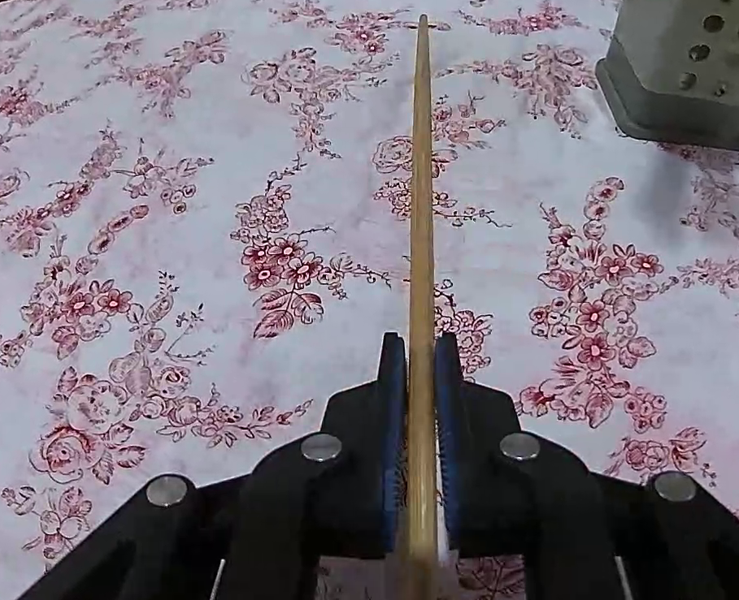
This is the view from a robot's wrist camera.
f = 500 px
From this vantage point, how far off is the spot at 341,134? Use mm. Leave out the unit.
183
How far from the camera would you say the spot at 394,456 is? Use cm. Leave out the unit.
8.4
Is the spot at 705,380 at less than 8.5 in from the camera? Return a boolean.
true
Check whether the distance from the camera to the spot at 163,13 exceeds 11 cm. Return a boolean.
true
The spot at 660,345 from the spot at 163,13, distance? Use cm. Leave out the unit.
29.9
